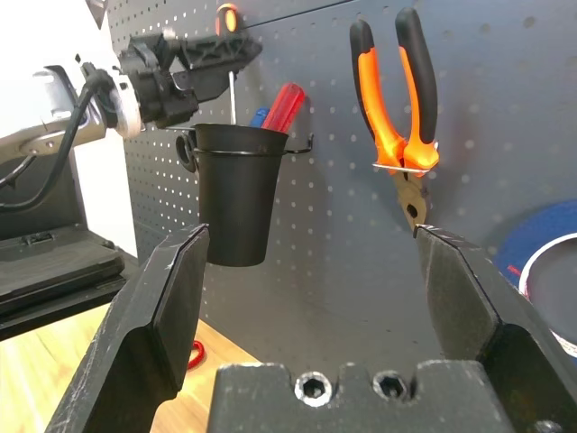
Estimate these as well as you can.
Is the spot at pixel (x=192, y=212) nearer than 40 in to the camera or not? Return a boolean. true
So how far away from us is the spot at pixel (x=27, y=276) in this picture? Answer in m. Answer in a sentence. The spot at pixel (x=27, y=276) lies at roughly 0.837 m from the camera.
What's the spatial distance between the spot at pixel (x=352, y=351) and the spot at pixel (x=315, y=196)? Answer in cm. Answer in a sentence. The Euclidean distance from the spot at pixel (x=352, y=351) to the spot at pixel (x=315, y=196) measures 15.7 cm.
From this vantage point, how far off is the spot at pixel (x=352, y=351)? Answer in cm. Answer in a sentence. The spot at pixel (x=352, y=351) has a depth from the camera of 35.3 cm.
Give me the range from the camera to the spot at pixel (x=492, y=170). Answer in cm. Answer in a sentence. The camera is separated from the spot at pixel (x=492, y=170) by 23.7 cm.
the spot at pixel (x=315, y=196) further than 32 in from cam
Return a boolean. false
